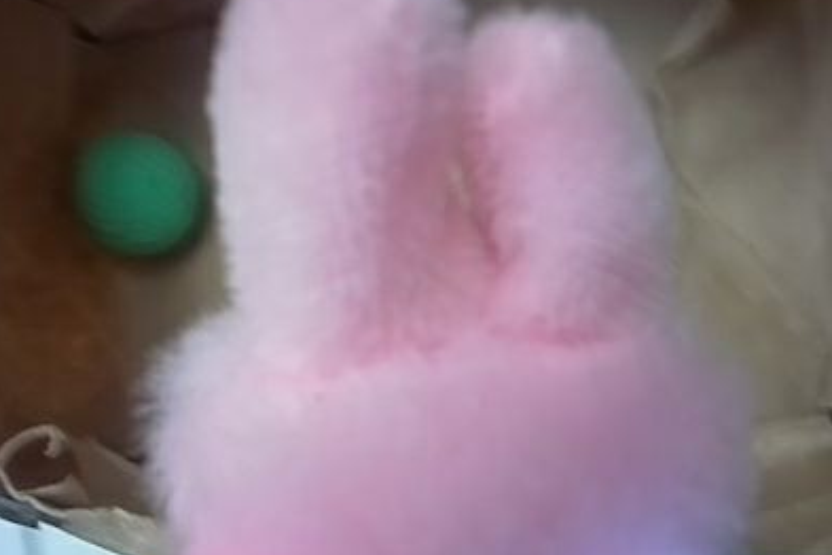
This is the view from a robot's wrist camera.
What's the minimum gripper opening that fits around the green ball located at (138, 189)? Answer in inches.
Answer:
1.5
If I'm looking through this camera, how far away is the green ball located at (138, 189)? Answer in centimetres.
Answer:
22.4
